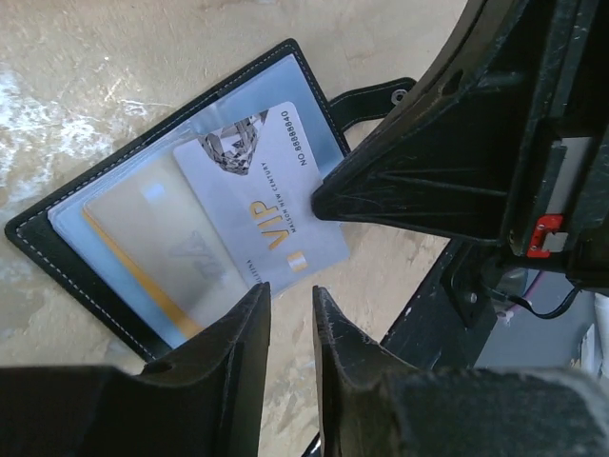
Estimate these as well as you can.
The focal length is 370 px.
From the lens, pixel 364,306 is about 260 mm away.
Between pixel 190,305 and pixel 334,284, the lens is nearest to pixel 190,305.
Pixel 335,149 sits 216 mm from the camera.
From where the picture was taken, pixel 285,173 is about 164 mm away.
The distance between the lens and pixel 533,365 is 468 mm.
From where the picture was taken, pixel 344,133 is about 233 mm away.
